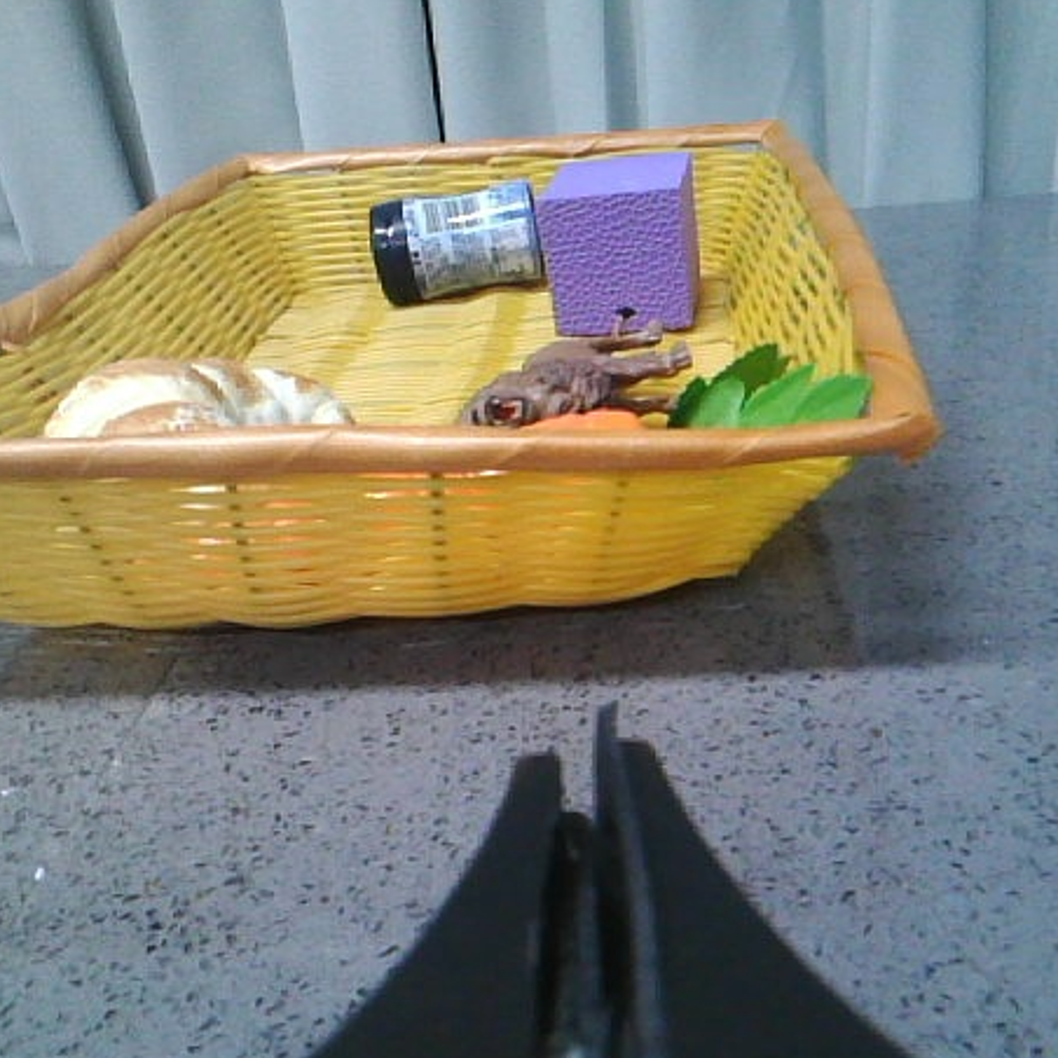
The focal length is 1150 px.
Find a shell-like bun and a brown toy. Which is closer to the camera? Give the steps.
Shell-like bun: pixel (200, 401), depth ≈ 32.8 cm
Brown toy: pixel (572, 375), depth ≈ 37.1 cm
Comparison: 32.8 < 37.1
Closer to the camera: shell-like bun
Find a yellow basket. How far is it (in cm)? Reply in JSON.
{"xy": [363, 539], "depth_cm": 26.4}
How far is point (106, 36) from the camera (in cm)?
71.2
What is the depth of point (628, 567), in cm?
28.3
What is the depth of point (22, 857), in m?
0.242
